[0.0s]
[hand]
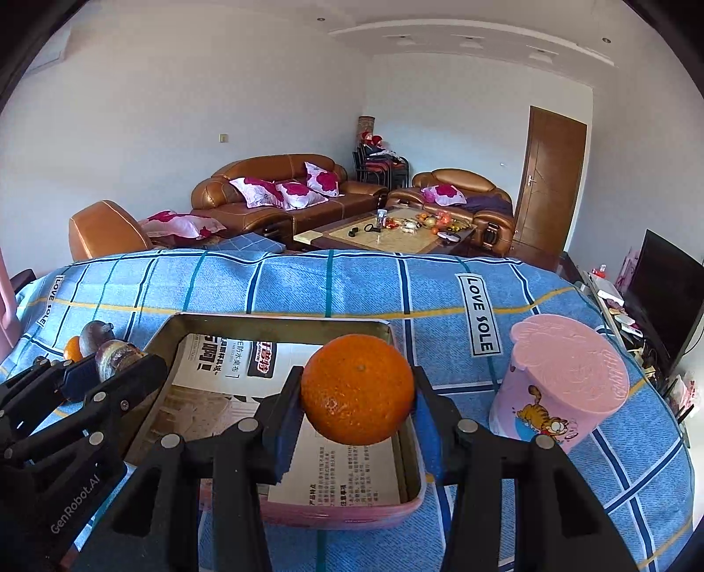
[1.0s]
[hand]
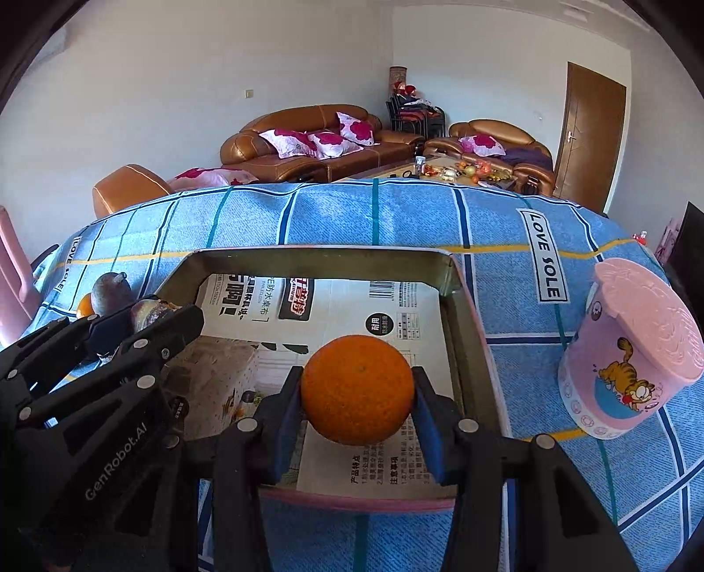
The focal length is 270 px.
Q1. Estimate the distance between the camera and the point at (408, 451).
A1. 0.12 m

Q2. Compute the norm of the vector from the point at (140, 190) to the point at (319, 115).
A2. 2.18 m

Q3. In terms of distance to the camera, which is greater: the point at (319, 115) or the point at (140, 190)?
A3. The point at (319, 115)

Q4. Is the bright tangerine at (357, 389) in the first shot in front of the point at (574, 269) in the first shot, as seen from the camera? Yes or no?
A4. Yes

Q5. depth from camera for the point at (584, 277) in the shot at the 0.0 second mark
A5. 2.35 m

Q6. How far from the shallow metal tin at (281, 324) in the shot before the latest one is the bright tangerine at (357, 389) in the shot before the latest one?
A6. 0.15 m

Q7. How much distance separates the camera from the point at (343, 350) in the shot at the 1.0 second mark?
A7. 0.10 m

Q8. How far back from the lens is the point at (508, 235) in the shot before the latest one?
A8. 2.53 m

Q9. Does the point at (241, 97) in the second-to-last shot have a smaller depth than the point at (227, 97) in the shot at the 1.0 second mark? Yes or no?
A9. No

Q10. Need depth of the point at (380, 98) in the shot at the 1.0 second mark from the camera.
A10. 3.06 m

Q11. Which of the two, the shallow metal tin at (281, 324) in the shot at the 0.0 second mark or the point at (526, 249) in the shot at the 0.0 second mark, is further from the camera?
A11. The point at (526, 249) in the shot at the 0.0 second mark

